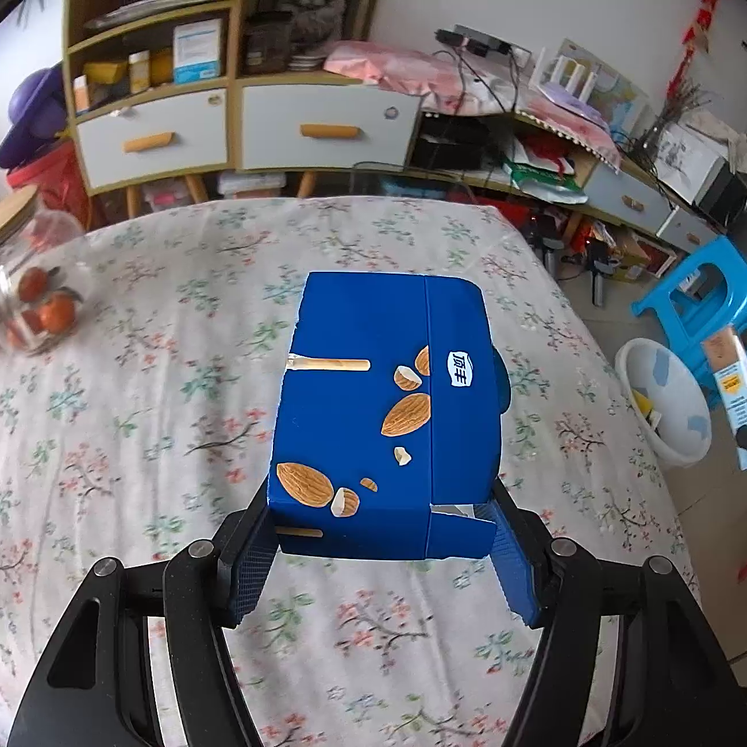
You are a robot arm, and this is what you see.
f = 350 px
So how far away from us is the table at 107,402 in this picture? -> It's 19.9 cm away.
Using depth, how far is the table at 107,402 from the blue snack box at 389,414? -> Straight line: 22.6 cm.
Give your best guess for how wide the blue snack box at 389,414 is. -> It's about 6.7 cm across.
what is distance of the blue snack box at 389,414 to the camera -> Estimated at 10.2 cm.
